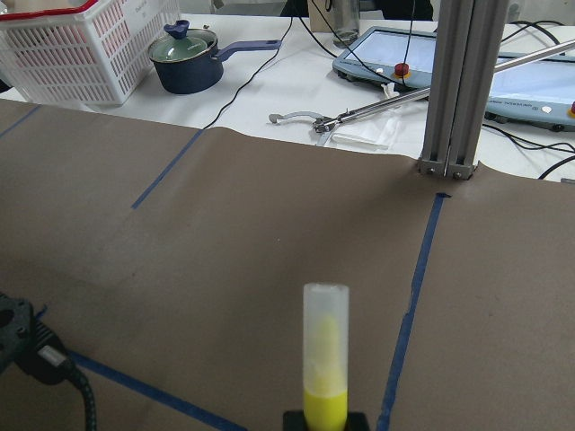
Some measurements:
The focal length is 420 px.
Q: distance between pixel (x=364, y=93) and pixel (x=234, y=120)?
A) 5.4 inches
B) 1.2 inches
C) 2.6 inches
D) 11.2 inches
D
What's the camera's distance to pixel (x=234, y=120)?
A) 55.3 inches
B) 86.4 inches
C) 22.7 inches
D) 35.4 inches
D
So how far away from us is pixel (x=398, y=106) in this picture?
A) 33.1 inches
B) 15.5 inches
A
